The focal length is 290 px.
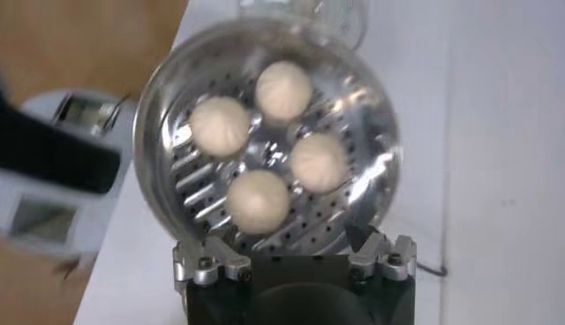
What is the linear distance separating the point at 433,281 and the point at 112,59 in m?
1.549

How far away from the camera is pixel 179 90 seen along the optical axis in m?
0.379

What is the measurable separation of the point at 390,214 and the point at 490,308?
24.0 cm

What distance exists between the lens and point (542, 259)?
21.63 inches

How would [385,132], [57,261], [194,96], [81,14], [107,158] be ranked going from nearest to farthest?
[385,132], [194,96], [107,158], [57,261], [81,14]

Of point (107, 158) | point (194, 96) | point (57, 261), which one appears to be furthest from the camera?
point (57, 261)

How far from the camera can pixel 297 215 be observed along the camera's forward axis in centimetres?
37.4

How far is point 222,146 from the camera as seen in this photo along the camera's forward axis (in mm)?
350

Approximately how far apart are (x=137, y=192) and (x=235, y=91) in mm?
252

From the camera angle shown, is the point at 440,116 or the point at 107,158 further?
the point at 107,158

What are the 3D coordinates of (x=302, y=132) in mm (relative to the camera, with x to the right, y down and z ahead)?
(25, -49, 401)

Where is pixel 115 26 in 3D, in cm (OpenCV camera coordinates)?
(-82.4, -68.9, 140.3)

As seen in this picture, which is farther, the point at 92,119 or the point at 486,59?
the point at 92,119

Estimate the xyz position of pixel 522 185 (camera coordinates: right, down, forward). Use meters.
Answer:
(0.480, 0.037, 0.581)

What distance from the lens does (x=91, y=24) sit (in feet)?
4.550

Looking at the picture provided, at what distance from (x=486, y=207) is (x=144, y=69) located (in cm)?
143.8

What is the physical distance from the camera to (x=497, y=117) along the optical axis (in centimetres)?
61.5

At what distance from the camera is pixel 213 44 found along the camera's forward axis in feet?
1.172

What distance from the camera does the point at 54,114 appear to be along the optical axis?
1.009 meters

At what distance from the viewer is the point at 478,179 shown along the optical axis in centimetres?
57.3

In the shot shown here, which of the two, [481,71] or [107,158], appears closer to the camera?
[481,71]

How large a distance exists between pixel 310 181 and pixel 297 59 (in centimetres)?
17.3

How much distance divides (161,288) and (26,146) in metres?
0.594
